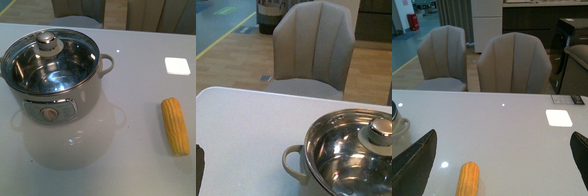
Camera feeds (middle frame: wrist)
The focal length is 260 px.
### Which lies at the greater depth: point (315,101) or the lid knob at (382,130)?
Farther: point (315,101)

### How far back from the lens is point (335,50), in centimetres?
It's about 151.6 centimetres away.

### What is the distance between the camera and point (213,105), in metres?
Maybe 0.801 metres.

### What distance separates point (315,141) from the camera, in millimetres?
Roughly 455 millimetres from the viewpoint.

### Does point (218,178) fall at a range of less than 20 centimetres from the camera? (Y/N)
N

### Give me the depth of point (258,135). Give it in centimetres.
68.9 centimetres or so.

